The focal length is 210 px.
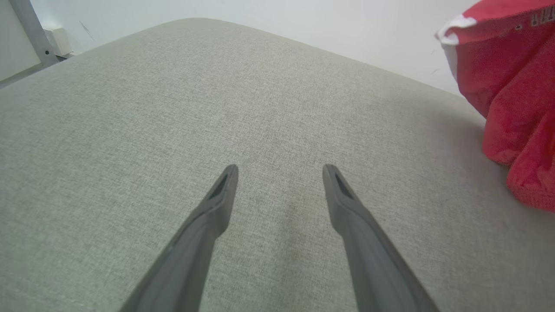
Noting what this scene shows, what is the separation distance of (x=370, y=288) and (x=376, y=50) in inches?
24.02

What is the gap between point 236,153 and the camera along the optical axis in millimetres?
170

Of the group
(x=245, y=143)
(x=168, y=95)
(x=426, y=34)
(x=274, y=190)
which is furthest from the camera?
(x=426, y=34)

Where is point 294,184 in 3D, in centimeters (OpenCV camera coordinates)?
(1.3, 1.5, 16.2)

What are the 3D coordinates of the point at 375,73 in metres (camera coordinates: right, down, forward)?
(0.163, -0.154, 0.342)

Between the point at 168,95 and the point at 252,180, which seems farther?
the point at 168,95

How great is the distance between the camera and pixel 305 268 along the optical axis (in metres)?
0.132

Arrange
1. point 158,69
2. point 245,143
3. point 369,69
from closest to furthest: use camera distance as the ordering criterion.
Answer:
point 245,143 < point 158,69 < point 369,69

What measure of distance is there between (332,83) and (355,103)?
46mm

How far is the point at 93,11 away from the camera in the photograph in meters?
0.587

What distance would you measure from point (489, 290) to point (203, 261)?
0.199 m

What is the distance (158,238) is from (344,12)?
0.594 meters

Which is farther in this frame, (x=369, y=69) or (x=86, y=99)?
(x=369, y=69)

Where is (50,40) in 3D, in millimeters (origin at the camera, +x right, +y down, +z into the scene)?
(-715, -394, 602)

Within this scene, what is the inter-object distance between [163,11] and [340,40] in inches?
19.13

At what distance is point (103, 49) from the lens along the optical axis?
0.240 meters

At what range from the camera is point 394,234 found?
151mm

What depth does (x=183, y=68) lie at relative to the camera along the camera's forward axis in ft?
0.751

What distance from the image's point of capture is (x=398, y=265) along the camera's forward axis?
0.059m

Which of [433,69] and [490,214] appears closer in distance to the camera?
[490,214]

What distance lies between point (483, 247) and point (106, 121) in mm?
322

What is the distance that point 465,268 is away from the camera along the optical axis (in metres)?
0.145

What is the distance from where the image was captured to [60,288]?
0.108 metres
